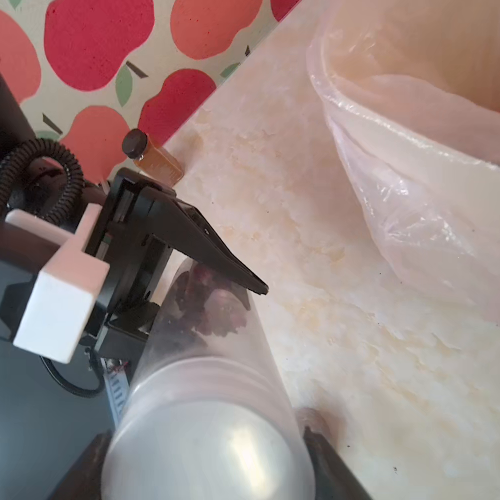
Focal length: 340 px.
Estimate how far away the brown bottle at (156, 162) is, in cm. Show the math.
Real span ≈ 11.1 cm
Edge pixels: (125, 136), (178, 180)
Span in the image = √((178 - 125)² + (180 - 136)²) = 69 px
Distance = focal length · real span / span in the image = 340 · 11.1 / 69 = 54.7 cm
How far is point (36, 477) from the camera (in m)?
0.589
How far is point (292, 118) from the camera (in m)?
0.502
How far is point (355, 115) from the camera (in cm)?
15.9
